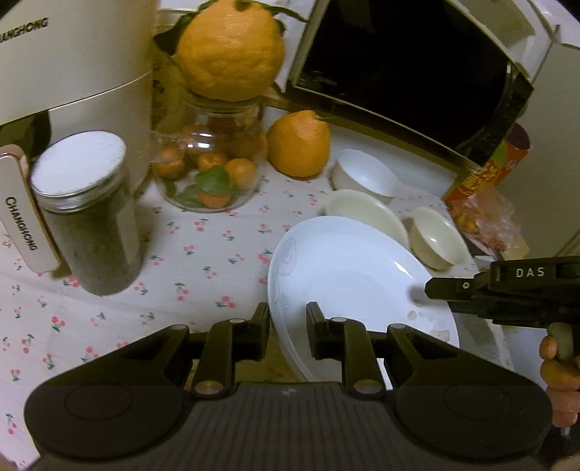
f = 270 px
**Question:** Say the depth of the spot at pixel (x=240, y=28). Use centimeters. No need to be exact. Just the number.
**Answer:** 15

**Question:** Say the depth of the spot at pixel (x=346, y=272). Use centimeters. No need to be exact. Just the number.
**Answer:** 21

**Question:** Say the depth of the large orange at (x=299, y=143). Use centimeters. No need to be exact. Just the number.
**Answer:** 34

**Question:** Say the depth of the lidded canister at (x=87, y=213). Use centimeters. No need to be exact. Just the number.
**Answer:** 13

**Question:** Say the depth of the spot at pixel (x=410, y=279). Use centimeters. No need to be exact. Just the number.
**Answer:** 21

